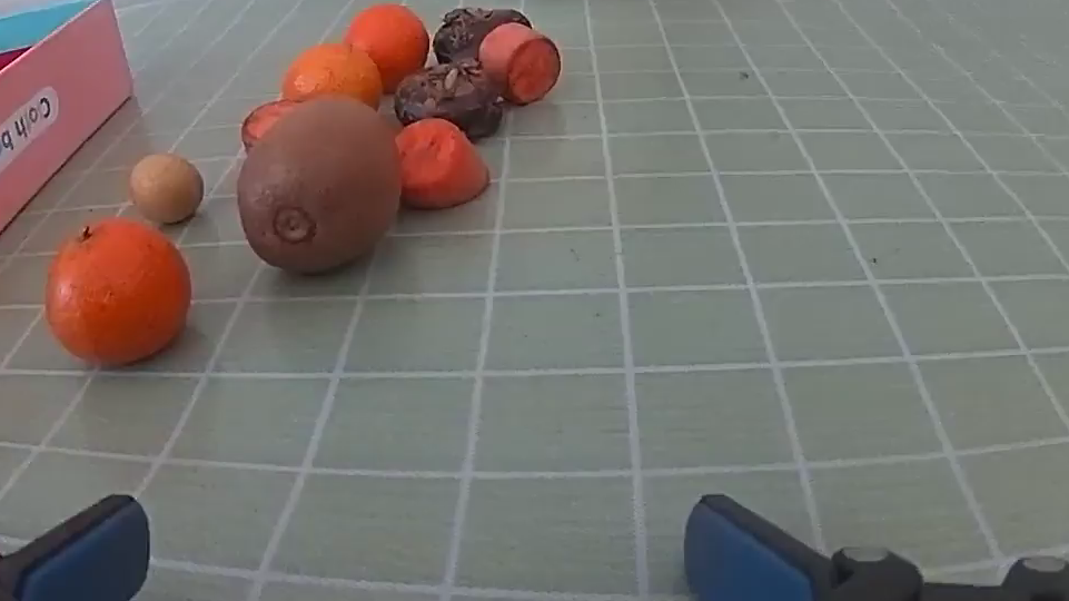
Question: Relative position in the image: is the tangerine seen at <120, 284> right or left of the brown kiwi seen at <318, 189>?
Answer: left

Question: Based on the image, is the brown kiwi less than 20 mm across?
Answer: no

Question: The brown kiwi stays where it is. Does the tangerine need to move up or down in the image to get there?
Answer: up

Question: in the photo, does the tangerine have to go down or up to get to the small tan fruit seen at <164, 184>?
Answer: up

